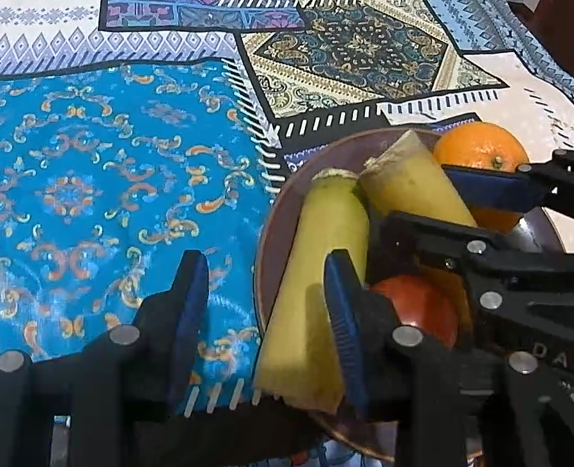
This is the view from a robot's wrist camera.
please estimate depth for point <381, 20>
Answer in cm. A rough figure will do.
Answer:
~37 cm
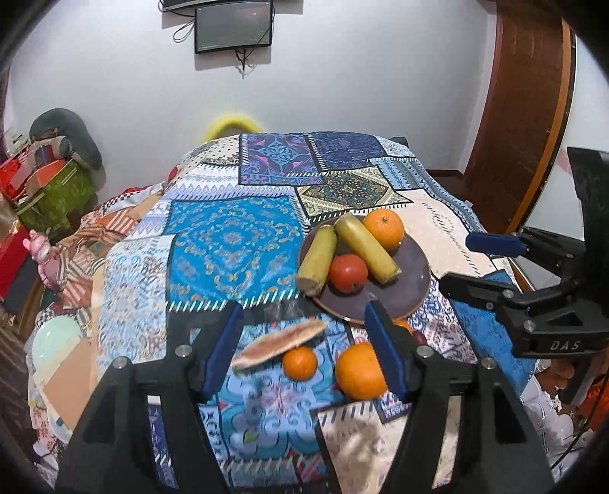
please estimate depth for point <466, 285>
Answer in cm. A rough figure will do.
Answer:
~12 cm
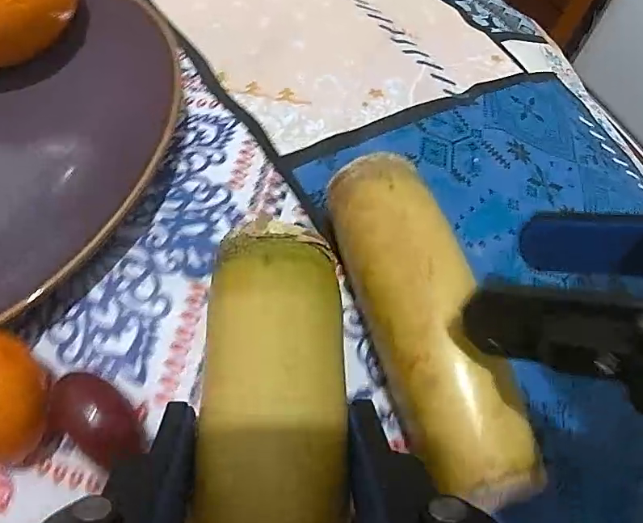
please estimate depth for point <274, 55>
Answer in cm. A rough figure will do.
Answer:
~21 cm
